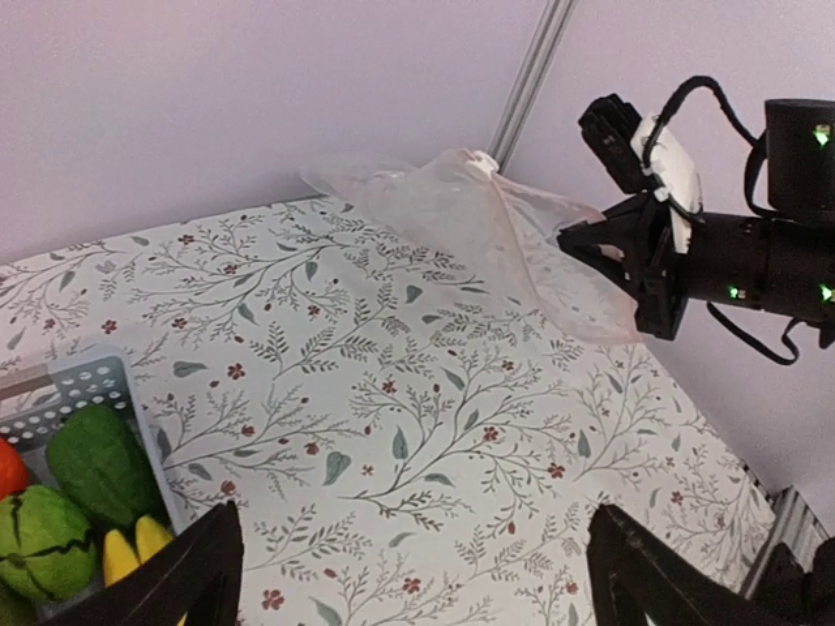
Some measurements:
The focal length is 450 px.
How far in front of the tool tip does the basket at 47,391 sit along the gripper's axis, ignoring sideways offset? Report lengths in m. Still 0.130 m.
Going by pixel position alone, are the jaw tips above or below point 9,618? The jaw tips appear above point 9,618 in the image.
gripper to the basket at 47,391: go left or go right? For the basket at 47,391, it's left.
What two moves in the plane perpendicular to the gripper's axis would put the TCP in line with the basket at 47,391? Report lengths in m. It's 0.266 m to the left and 0.073 m down.
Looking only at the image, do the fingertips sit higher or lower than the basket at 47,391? The fingertips are lower in the image.
